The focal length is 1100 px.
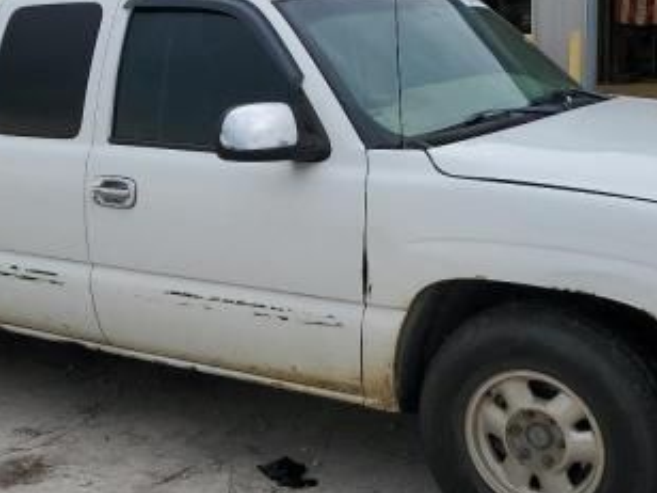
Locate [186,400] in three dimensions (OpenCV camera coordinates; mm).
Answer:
(-661, 716, 5136)

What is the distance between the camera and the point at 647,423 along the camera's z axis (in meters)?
3.20

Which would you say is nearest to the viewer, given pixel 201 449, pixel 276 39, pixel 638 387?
pixel 638 387

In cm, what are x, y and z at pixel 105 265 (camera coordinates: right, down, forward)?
(-87, 8, 430)

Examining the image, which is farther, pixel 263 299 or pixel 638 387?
pixel 263 299

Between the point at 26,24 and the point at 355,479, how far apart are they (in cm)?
230

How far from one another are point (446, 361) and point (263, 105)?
101cm

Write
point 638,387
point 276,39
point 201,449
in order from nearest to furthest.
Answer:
point 638,387
point 276,39
point 201,449

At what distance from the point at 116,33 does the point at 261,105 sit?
3.43 ft

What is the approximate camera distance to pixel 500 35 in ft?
15.2

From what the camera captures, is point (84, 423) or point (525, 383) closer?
point (525, 383)

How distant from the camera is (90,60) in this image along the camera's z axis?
14.4 feet

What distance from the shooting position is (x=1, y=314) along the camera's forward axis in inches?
188

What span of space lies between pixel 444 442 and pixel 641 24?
799 inches

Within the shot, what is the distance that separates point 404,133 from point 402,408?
94 cm

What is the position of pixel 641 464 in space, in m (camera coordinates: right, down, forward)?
(0.91, 0.64, 3.22)

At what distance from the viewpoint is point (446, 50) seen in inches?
167

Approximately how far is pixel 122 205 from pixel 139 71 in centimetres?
53

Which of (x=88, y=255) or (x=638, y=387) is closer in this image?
(x=638, y=387)

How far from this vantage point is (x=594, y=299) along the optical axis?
3.35 meters

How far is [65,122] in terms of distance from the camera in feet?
14.4

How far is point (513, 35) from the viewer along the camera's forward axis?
15.6ft

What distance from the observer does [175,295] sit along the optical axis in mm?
4108
